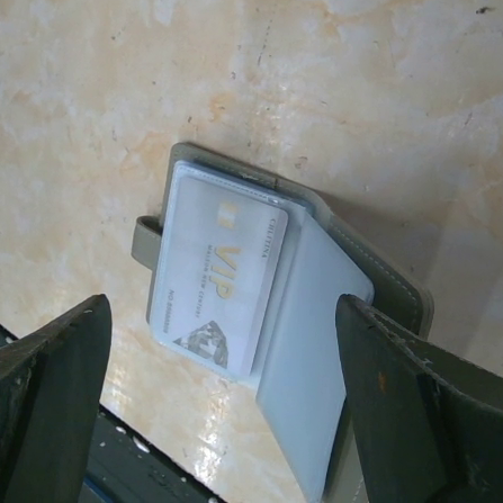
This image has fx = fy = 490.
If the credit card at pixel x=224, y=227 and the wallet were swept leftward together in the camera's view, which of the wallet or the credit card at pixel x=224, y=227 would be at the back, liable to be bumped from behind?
The wallet.
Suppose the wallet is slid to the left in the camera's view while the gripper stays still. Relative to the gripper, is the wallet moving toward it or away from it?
Toward it.
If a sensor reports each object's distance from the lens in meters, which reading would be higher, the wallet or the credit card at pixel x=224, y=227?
The credit card.
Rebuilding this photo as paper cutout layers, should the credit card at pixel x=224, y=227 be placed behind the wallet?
Yes.
